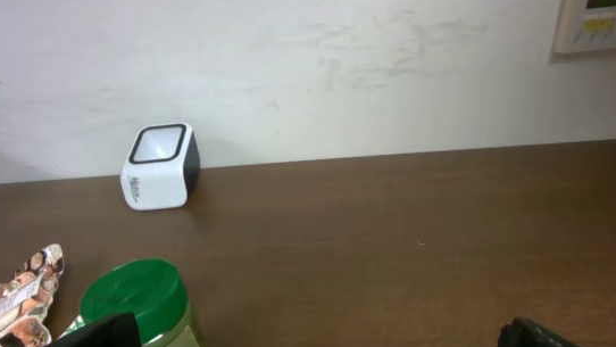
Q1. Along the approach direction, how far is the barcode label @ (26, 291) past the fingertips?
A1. approx. 21.8 cm

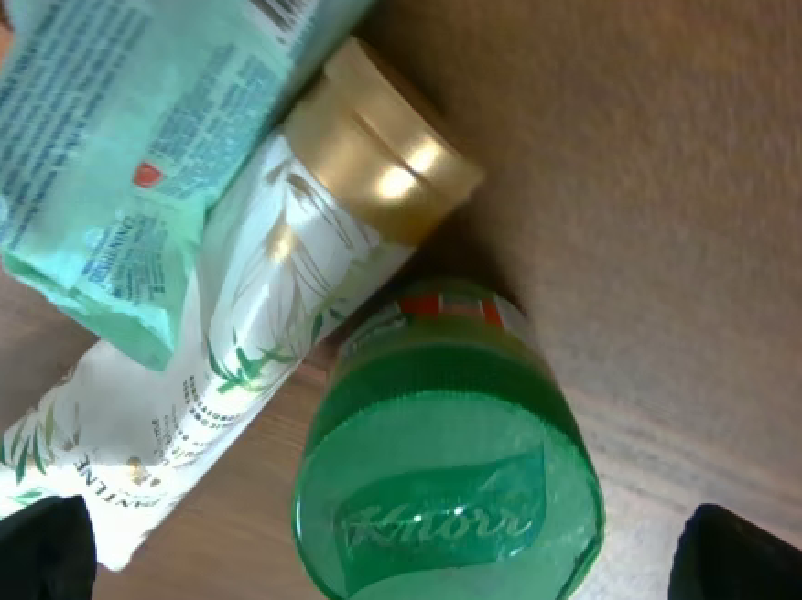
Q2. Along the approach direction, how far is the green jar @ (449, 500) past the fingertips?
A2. approx. 2.5 cm

